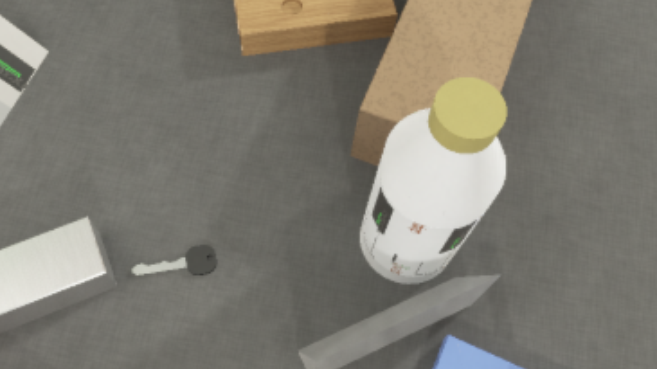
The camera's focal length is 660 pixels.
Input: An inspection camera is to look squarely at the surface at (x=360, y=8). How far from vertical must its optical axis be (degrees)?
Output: 1
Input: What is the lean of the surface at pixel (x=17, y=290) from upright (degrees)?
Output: 90
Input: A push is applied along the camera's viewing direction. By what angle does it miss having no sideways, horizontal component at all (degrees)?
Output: 26
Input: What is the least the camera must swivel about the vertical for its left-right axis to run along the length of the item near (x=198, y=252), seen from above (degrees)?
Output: 11
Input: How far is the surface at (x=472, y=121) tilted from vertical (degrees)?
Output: 90
